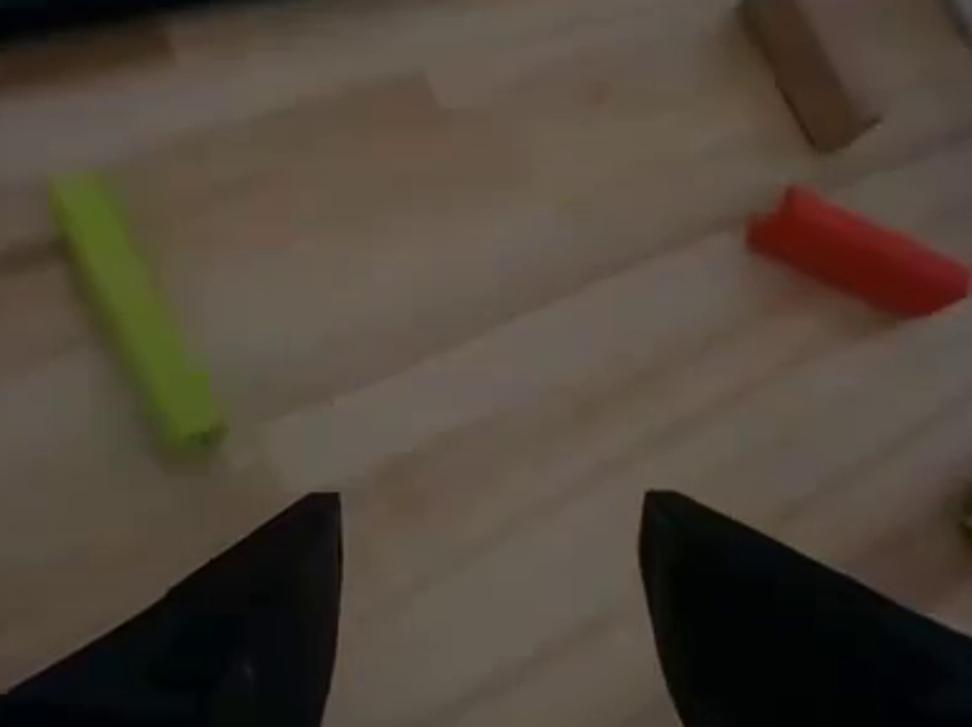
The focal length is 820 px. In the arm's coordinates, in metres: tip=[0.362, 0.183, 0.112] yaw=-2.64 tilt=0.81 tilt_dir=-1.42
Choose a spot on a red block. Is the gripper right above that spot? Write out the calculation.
Red block: at (859, 251)
Where the gripper would land: (312, 627)
Error right in the picture ≈ 0.179 m
Error up in the picture ≈ 0.128 m
Picture right, in the arm's axes = (cos(yaw), sin(yaw)) = (cos(-2.64), sin(-2.64)) = (-0.877, -0.481)
Picture up, in the arm's axes = (-sin(yaw), cos(yaw)) = (0.481, -0.877)
Move = error right × picture right + error up × picture up = 0.179 × (-0.877, -0.481) + 0.128 × (0.481, -0.877) = (-0.095, -0.198) m
Target = tip + move = (0.362, 0.183) + (-0.095, -0.198) = (0.267, -0.015) m
Distance to move = √((-0.095)² + (-0.198)²) = 0.220 m
Lined up (within 0.02 m)? 0.220 ≥ 0.02, so no
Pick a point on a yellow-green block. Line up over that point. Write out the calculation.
Yellow-green block: at (137, 314)
Where the gripper would land: (312, 627)
Error right in the picture ≈ -0.051 m
Error up in the picture ≈ 0.069 m
Picture right, in the arm's axes = (cos(yaw), sin(yaw)) = (cos(-2.64), sin(-2.64)) = (-0.877, -0.481)
Picture up, in the arm's axes = (-sin(yaw), cos(yaw)) = (0.481, -0.877)
Move = error right × picture right + error up × picture up = -0.051 × (-0.877, -0.481) + 0.069 × (0.481, -0.877) = (0.078, -0.036) m
Target = tip + move = (0.362, 0.183) + (0.078, -0.036) = (0.440, 0.147) m
Distance to move = √(0.078² + (-0.036)²) = 0.086 m
Lined up to begin with (within 0.02 m)? 0.086 ≥ 0.02, so no
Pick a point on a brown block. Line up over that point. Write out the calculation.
Brown block: at (804, 54)
Where the gripper would land: (312, 627)
Error right in the picture ≈ 0.177 m
Error up in the picture ≈ 0.218 m
Picture right, in the arm's axes = (cos(yaw), sin(yaw)) = (cos(-2.64), sin(-2.64)) = (-0.877, -0.481)
Picture up, in the arm's axes = (-sin(yaw), cos(yaw)) = (0.481, -0.877)
Move = error right × picture right + error up × picture up = 0.177 × (-0.877, -0.481) + 0.218 × (0.481, -0.877) = (-0.050, -0.276) m
Target = tip + move = (0.362, 0.183) + (-0.050, -0.276) = (0.312, -0.093) m
Distance to move = √((-0.050)² + (-0.276)²) = 0.280 m
Lined up to begin with (within 0.02 m)? 0.280 ≥ 0.02, so no
